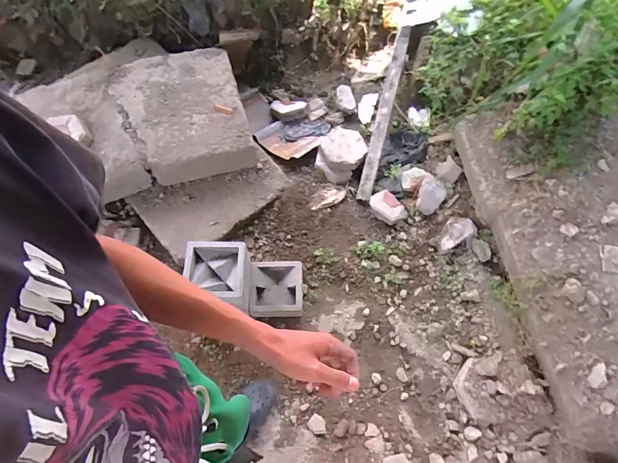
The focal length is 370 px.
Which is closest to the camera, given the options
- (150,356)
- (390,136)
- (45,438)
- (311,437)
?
(45,438)

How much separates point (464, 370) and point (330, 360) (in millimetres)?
1055

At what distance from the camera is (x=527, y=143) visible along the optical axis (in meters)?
1.318

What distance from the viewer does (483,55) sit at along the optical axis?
4.712 feet

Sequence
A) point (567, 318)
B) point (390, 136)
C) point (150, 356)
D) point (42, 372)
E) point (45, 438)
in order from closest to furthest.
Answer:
point (45, 438)
point (42, 372)
point (150, 356)
point (567, 318)
point (390, 136)

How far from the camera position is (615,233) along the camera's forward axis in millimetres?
1216

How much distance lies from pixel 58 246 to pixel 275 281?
48.00 inches

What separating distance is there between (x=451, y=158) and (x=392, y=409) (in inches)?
41.23

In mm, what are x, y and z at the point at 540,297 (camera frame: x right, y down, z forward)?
(757, 215, 1223)

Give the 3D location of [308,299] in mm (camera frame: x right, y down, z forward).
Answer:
(-1, 276, 1523)

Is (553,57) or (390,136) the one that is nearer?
(553,57)

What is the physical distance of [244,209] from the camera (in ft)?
5.126

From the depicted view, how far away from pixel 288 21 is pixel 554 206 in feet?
4.691

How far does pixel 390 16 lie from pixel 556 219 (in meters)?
1.205

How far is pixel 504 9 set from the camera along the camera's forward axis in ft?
4.883

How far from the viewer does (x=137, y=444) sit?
0.983 ft

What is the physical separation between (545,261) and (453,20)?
992mm

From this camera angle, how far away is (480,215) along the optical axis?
1522 mm

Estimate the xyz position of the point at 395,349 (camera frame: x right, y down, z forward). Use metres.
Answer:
(0.334, 0.457, 1.442)

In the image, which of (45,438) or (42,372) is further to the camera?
(42,372)

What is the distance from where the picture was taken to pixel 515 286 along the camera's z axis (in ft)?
4.219

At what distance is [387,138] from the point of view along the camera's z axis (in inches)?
69.12

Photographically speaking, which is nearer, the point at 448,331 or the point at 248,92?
the point at 448,331
